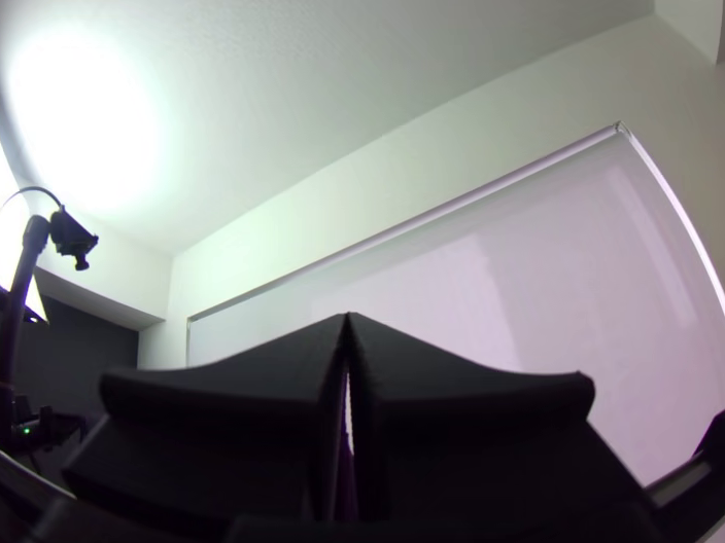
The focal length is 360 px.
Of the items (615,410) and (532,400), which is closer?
(532,400)

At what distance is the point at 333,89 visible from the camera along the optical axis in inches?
42.05

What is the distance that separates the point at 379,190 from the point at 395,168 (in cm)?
10.0

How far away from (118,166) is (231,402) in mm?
1609

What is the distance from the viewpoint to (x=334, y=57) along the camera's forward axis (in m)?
0.96

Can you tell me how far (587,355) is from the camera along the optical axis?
0.71 m

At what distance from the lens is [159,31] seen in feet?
2.50

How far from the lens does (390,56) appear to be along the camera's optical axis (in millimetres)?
974

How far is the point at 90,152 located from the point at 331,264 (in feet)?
3.73

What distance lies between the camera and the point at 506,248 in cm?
90.4

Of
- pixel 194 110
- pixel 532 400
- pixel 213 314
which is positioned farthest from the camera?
pixel 213 314

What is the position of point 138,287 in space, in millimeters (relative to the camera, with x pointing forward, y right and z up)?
(1619, -1188, -117)

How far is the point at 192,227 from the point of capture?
1.61 meters

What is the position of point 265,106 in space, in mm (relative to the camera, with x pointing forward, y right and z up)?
(1090, -335, 564)

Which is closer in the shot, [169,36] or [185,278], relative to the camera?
[169,36]

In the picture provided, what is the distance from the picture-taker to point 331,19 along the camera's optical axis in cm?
83.9

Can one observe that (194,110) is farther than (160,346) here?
No

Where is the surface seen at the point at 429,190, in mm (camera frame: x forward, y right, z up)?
(1088, 215, 253)

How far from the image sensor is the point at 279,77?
1.00 meters

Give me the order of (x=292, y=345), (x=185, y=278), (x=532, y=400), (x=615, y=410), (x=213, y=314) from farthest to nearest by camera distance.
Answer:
(x=185, y=278) → (x=213, y=314) → (x=615, y=410) → (x=292, y=345) → (x=532, y=400)

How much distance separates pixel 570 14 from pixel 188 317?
2013 millimetres

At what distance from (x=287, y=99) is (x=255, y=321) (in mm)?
821

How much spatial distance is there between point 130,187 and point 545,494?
5.625 feet
